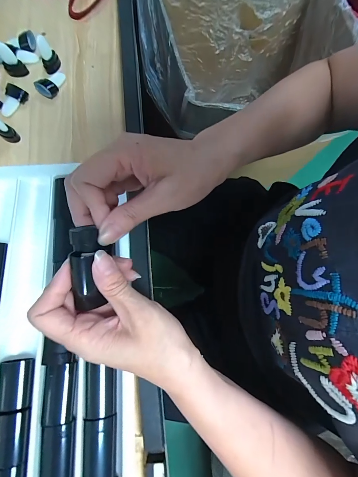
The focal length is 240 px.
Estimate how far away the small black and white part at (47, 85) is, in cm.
38.6
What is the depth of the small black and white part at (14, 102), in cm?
37.5
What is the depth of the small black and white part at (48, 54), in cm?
38.2
